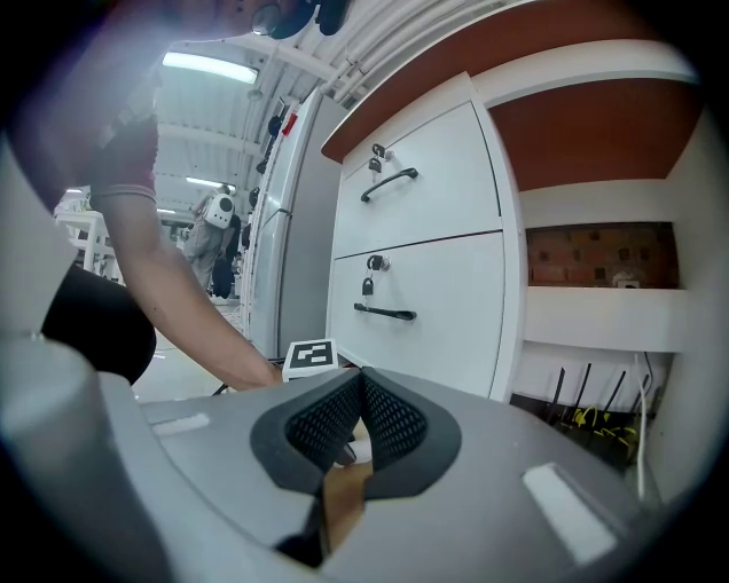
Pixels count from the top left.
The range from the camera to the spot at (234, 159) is 2.572 m.
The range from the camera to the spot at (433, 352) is 0.170 m.
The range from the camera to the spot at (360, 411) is 0.098 m.
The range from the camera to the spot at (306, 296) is 0.703 m.
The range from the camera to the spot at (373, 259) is 0.215 m.
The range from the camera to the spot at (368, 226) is 0.268 m.
